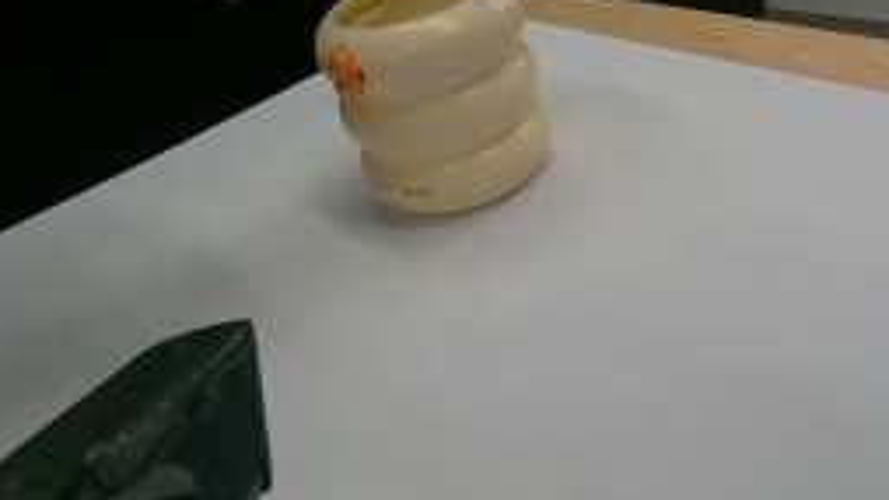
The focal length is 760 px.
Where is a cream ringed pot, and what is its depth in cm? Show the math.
Position in the image: (421, 50)
Endpoints: (342, 114), (532, 66)
Apparent span = sqrt((532 - 342)^2 + (114 - 66)^2) = 196 px
True span: about 9.4 cm
Distance from the camera = focal length * true span / apparent span = 760 * 9.4 / 196 = 36.4 cm
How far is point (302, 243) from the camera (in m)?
0.40
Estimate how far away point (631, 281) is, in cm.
32.7
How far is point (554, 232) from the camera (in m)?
0.36
